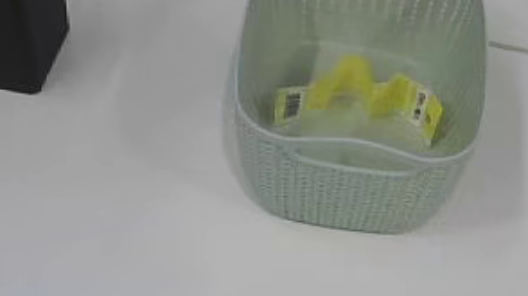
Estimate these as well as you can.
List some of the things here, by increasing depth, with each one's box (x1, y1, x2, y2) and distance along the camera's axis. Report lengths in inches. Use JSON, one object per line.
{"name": "yellow package", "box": [275, 86, 309, 126], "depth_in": 23.7}
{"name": "yellow package", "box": [307, 54, 374, 111], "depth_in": 24.4}
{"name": "yellow package", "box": [370, 74, 444, 145], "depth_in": 24.5}

